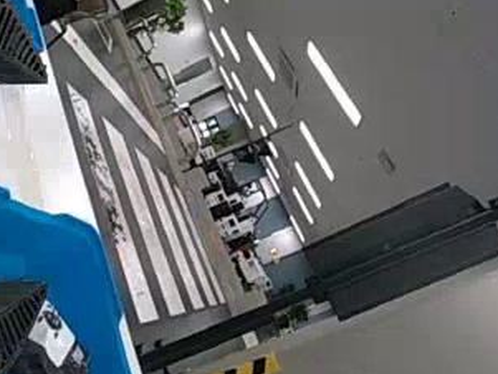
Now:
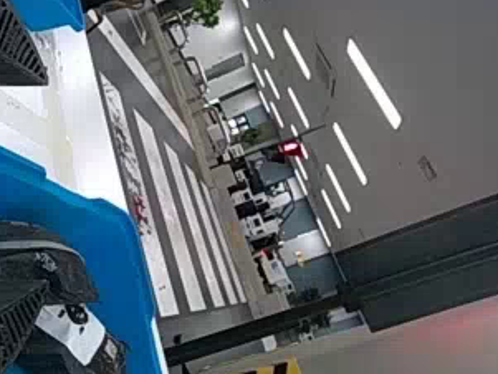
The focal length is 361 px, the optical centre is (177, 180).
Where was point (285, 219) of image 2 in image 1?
[259, 218]
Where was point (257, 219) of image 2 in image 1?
[232, 219]
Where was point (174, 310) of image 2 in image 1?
[154, 315]
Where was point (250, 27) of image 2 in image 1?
[215, 31]
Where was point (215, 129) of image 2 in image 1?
[186, 133]
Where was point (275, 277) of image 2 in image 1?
[253, 275]
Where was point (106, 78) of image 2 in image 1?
[73, 88]
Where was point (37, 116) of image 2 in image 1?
[0, 137]
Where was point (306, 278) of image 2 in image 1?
[283, 275]
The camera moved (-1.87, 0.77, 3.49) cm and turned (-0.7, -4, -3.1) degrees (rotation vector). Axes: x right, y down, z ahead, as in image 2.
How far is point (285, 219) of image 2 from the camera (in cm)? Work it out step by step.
In image 1: (259, 218)
Lens distortion: small
Without the rotation = (259, 218) rotated by (0.7, 4, 3.1) degrees = (284, 219)
Parallax in x = 284 − 285 = -1 px, too small to triangulate
Depth ≈ 897.7 cm
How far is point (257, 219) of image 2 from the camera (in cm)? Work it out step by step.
In image 1: (232, 219)
Lens distortion: small
Without the rotation = (232, 219) rotated by (0.7, 4, 3.1) degrees = (256, 219)
Parallax in x = 256 − 257 = -1 px, too small to triangulate
Depth ≈ 879.1 cm
